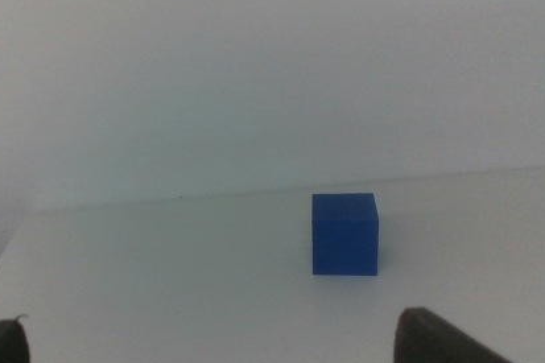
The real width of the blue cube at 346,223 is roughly 5 cm.
